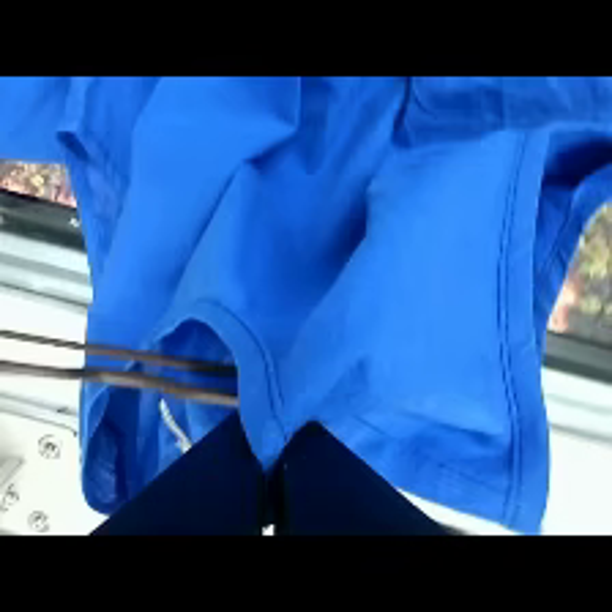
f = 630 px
nearer of point (50, 452) and point (575, 364): point (575, 364)
distance from camera to point (566, 362): 42.4 centimetres
point (69, 244) depth value: 43.6 centimetres
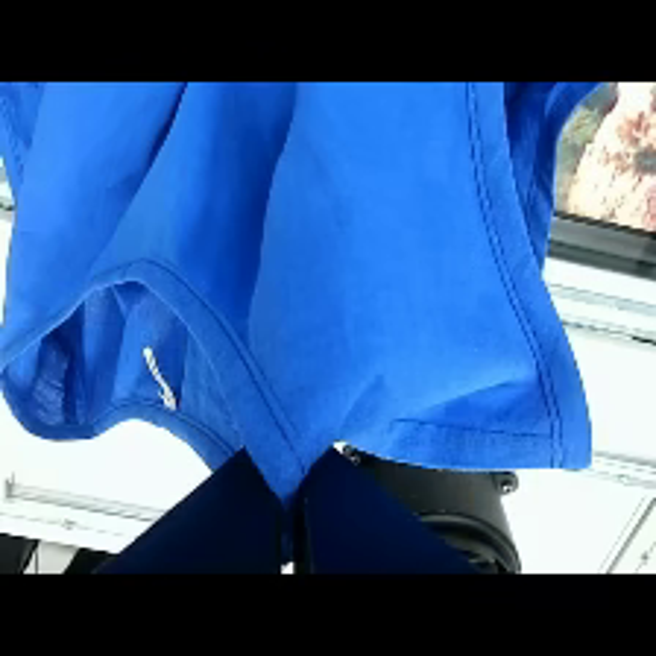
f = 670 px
nearer of point (130, 437) and point (569, 303): point (569, 303)
distance from camera to point (162, 440): 47.3 centimetres
point (610, 320) depth value: 40.4 centimetres
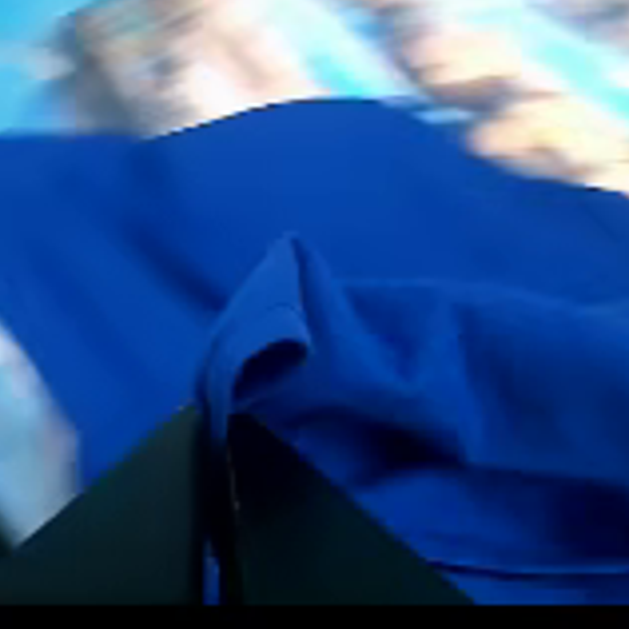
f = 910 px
distance from camera to point (69, 57): 62.6 centimetres
point (228, 25) depth value: 60.0 centimetres
